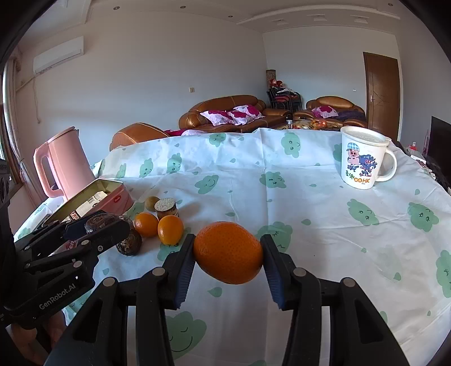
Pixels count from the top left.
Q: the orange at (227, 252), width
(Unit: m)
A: The orange at (227, 252): about 0.04 m.
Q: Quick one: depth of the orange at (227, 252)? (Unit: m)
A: 0.09 m from the camera.
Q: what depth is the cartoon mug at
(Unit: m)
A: Close to 0.21 m.
